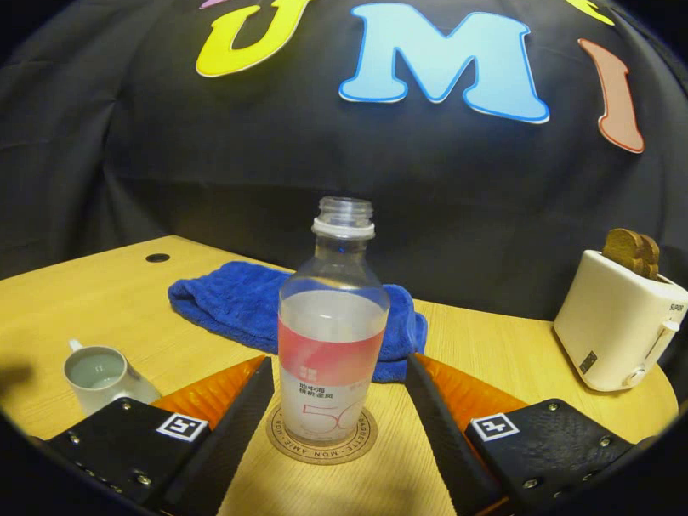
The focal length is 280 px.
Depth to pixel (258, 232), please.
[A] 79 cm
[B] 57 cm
B

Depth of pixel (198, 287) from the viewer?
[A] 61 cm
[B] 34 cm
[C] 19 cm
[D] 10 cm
B

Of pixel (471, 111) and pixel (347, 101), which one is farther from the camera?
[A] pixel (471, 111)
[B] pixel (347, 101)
B

